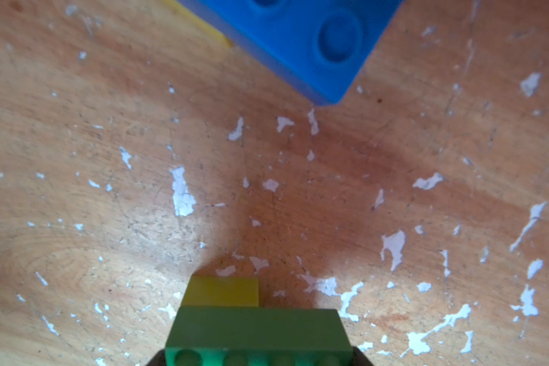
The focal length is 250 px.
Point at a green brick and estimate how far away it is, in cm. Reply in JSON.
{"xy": [243, 340], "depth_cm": 8.6}
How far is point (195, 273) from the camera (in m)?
0.120
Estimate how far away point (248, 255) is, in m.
0.116
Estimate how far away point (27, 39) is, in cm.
8.6
